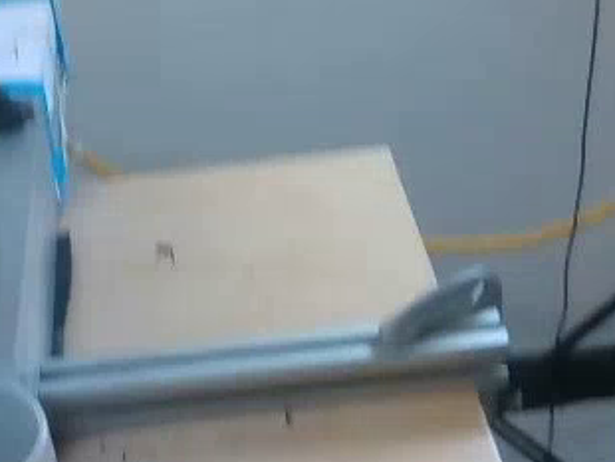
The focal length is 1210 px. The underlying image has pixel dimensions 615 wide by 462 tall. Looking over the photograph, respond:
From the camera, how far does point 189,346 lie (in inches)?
24.56

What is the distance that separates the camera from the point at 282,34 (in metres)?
1.49

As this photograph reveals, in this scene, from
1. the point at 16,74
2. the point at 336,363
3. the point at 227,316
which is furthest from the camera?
the point at 16,74

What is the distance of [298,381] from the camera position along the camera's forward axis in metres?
0.61

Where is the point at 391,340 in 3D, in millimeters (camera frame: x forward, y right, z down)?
(615, 43, 55)

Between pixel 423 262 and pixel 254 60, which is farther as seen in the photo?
pixel 254 60

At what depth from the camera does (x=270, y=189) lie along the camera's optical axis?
811mm

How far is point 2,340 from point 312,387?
0.527ft

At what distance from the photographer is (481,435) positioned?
59.4 cm

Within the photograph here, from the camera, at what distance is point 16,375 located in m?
0.54

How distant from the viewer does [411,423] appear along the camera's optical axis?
603mm

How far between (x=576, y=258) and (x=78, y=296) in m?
1.12

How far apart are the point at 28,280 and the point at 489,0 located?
99.9 centimetres

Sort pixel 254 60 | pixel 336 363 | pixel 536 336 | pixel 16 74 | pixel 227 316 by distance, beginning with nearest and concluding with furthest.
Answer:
1. pixel 336 363
2. pixel 227 316
3. pixel 16 74
4. pixel 254 60
5. pixel 536 336

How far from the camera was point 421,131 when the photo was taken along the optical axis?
5.191 feet

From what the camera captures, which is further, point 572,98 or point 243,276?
point 572,98

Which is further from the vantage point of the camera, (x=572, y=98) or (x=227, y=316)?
(x=572, y=98)

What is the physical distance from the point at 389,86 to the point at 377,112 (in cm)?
3.8

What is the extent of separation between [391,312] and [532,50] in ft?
3.02

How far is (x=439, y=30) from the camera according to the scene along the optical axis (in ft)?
4.95

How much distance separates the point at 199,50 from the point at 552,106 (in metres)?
0.45

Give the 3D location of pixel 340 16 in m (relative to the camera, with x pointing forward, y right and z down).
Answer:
(1.485, 0.038, -0.255)

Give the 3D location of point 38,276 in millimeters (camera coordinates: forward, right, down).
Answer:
(637, -143, 24)
